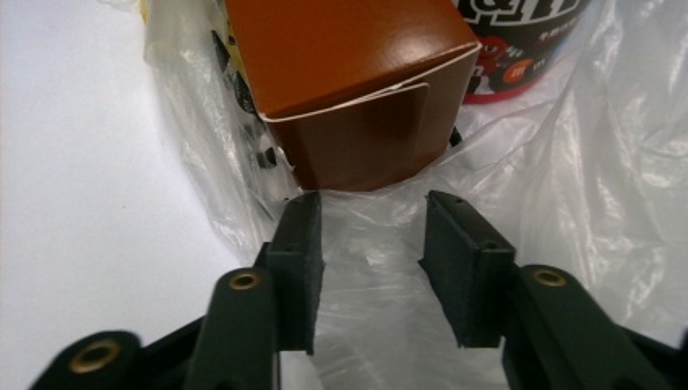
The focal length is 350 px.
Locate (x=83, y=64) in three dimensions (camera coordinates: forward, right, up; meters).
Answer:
(0.156, -0.116, 0.059)

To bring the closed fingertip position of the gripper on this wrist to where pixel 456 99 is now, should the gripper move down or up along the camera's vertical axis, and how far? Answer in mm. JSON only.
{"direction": "up", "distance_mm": 32}

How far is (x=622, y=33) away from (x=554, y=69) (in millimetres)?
32

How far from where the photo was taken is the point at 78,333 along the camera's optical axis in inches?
4.42

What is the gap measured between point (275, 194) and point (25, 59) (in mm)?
144

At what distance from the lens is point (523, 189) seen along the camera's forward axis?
0.366ft

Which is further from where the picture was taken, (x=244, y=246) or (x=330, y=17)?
(x=244, y=246)

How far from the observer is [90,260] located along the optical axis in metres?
0.121

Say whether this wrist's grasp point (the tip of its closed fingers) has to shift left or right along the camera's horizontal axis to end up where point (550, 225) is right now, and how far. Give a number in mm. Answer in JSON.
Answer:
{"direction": "right", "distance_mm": 55}

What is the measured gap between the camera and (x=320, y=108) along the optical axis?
7.2 cm

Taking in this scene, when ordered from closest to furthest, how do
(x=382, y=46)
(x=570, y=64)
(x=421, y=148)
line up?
(x=382, y=46)
(x=421, y=148)
(x=570, y=64)

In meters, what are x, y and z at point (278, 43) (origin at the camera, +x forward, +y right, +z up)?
(0.076, -0.014, 0.033)

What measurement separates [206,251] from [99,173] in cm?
5.7

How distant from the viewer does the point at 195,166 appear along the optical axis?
0.131m

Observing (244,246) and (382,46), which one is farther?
(244,246)

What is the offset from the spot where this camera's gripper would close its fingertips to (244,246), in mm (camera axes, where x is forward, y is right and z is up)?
(5, -42, -8)

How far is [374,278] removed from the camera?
0.109 meters

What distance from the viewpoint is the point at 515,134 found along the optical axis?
118 millimetres

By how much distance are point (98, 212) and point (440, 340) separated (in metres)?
0.126

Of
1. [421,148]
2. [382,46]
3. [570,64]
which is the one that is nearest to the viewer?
[382,46]

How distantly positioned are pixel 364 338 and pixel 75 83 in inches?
6.31

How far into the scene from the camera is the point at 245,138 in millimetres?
125

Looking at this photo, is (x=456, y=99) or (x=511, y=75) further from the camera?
(x=511, y=75)

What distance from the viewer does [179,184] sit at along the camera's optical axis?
129 millimetres

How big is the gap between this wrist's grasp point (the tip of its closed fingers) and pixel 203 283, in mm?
58

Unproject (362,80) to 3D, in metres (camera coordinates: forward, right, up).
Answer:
(0.071, 0.004, 0.023)

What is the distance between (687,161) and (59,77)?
24.3 cm
